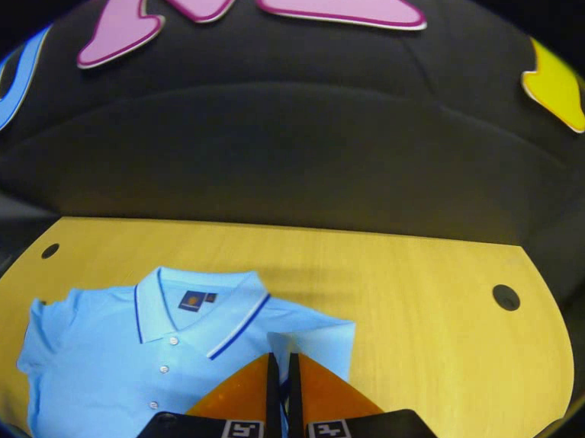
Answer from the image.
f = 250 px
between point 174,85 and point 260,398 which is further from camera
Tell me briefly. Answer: That's point 174,85.
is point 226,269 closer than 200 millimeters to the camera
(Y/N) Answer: N
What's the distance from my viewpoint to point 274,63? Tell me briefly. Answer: It's roughly 184 millimeters from the lens.
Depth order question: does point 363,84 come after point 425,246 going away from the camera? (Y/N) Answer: N
